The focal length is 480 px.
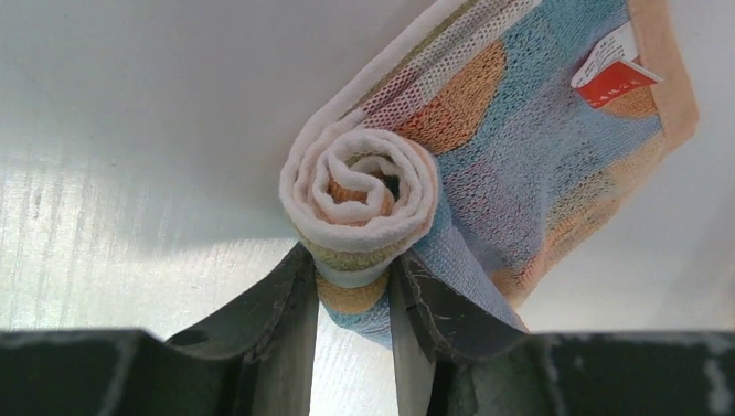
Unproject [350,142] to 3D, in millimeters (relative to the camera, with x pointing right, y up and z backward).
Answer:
(-5, 19, -137)

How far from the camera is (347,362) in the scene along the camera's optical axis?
201 millimetres

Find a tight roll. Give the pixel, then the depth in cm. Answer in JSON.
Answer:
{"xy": [362, 182], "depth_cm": 12.7}

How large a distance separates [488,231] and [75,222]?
13.8cm

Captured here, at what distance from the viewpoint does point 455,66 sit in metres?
0.150

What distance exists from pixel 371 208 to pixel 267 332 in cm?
5.2

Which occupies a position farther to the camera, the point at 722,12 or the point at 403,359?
the point at 722,12

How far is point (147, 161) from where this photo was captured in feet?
0.398

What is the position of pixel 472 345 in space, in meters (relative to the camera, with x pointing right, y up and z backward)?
(0.015, -0.020, -0.071)

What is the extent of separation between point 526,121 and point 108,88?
0.137 metres

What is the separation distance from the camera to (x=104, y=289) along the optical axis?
133 millimetres

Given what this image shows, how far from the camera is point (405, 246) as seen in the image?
0.128 metres

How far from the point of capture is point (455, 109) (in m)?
0.157

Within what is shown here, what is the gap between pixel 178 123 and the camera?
120 millimetres

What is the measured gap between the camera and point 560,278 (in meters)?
0.252

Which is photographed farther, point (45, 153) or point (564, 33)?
point (564, 33)

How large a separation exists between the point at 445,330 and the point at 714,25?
223mm

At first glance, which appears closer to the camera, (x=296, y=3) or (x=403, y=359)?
(x=403, y=359)
